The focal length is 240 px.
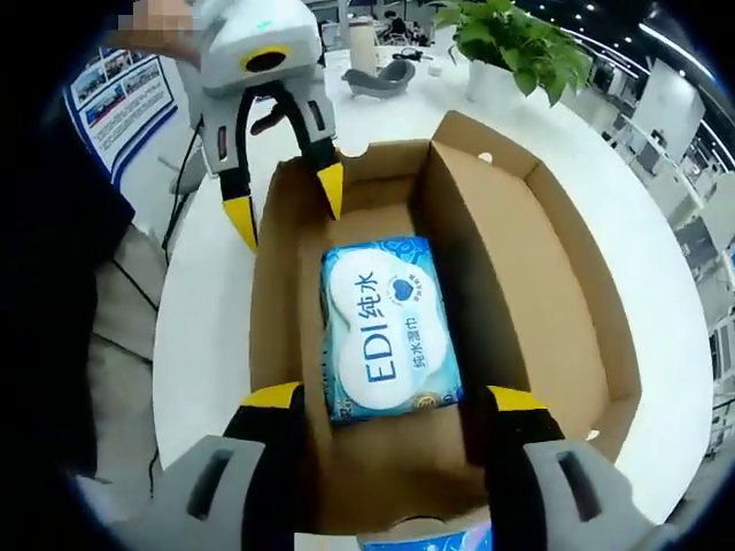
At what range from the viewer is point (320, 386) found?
0.193 m

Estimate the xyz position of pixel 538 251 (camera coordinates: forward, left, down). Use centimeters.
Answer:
(18.2, -13.3, -2.5)

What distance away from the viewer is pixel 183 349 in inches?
7.93

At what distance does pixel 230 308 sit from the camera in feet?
0.744

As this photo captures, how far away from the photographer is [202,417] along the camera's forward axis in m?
0.170

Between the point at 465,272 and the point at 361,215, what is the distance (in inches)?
5.88

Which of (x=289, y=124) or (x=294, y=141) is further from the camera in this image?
(x=289, y=124)

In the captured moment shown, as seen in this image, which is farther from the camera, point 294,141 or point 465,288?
point 294,141

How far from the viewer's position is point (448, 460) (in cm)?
16.0

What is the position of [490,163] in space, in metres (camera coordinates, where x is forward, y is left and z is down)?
(0.235, -0.119, -0.134)

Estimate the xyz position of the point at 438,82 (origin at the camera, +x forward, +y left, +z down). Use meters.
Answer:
(0.539, -0.157, -0.604)

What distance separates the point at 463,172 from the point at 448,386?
17.5cm

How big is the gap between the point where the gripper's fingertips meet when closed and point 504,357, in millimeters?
63

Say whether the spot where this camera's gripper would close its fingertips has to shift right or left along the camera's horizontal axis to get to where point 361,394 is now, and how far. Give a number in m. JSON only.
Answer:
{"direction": "left", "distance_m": 0.027}

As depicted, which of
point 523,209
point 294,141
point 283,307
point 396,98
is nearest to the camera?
point 283,307

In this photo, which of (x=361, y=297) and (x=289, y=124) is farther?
(x=289, y=124)

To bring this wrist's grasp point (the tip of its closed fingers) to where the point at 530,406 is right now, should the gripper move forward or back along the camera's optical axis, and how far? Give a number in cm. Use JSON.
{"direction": "back", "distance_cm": 5.2}

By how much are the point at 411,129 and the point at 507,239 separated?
324mm

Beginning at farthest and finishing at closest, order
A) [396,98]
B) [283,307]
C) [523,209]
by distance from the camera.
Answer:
[396,98], [523,209], [283,307]

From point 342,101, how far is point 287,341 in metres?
0.543

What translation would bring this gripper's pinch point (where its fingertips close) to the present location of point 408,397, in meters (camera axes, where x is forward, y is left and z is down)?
(0.010, -0.002, 0.017)

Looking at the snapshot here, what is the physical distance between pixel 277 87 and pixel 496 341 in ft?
0.761

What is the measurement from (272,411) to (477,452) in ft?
0.571

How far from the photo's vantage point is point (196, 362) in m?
0.197

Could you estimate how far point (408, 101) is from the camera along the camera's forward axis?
1.454 ft

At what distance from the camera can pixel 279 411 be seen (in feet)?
0.259

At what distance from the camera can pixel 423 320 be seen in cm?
15.7
